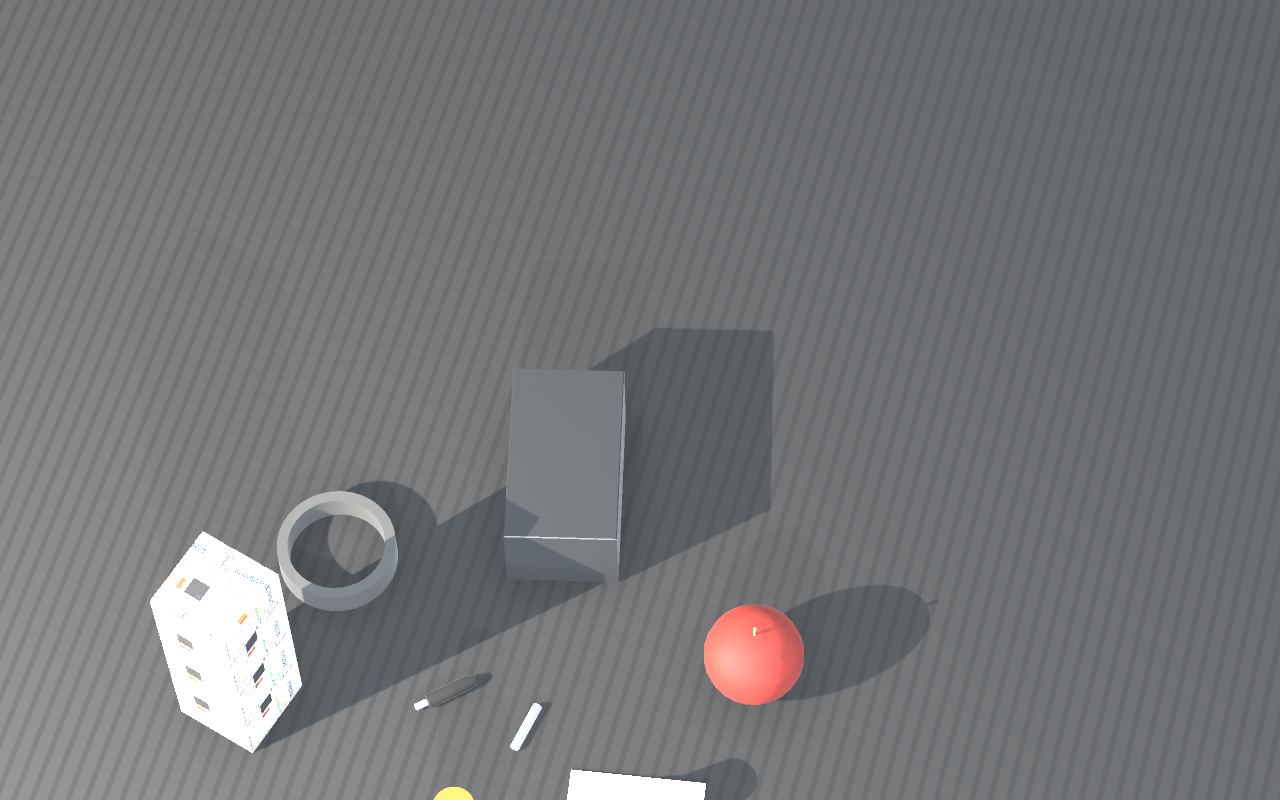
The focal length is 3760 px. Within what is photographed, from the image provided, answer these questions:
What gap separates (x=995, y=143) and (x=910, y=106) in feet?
0.258

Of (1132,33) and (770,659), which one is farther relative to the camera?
(1132,33)

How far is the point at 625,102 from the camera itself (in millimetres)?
3142

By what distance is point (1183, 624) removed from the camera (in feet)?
9.524

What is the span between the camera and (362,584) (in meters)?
2.901

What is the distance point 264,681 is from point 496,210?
493 mm

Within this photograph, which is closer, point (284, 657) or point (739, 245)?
point (284, 657)

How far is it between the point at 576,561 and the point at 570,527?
0.132ft

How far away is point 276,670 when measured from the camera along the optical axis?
281.5 cm

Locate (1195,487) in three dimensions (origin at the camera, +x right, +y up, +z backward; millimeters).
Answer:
(437, -69, -2960)

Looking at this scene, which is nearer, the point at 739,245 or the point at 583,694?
the point at 583,694

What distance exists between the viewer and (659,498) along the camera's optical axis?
2961 millimetres

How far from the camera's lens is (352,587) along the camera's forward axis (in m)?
2.899

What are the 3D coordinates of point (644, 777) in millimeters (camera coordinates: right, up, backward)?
(3, -285, -2842)

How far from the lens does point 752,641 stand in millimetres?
2822

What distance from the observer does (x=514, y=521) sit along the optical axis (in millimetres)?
2869

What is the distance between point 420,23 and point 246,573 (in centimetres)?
65.1
